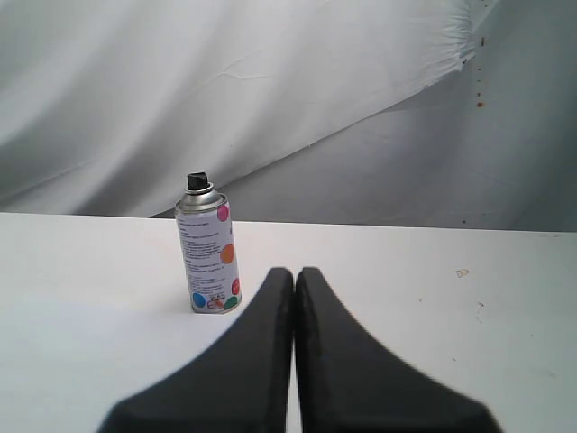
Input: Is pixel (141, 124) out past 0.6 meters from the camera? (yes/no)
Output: Yes
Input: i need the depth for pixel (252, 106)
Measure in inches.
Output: 38.2 inches
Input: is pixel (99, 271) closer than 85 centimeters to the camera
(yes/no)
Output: Yes
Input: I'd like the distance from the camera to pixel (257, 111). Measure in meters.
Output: 0.971 meters
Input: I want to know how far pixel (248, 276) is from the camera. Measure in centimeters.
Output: 58.7 centimeters
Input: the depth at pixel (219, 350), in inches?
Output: 3.0 inches
